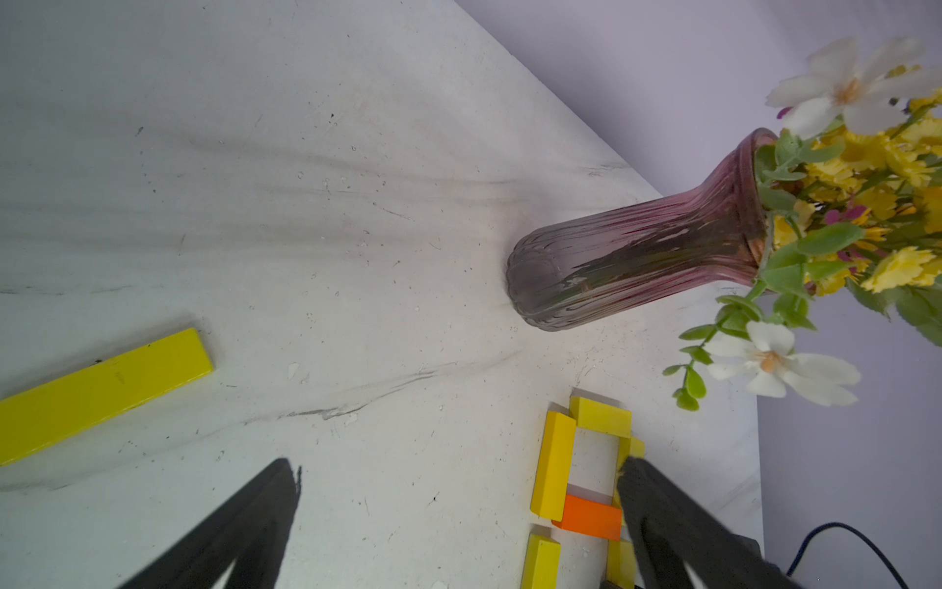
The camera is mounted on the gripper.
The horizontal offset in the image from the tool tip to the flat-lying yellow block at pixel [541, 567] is 2.8in right.
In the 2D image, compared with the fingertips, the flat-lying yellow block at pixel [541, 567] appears lower.
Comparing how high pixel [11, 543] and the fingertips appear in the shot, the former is lower.
